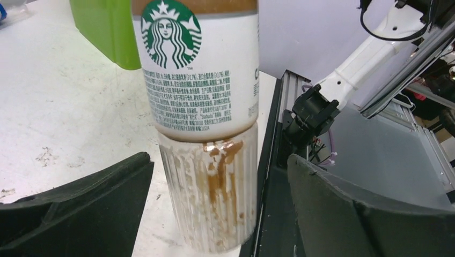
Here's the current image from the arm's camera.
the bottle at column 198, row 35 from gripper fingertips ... 8.6 cm
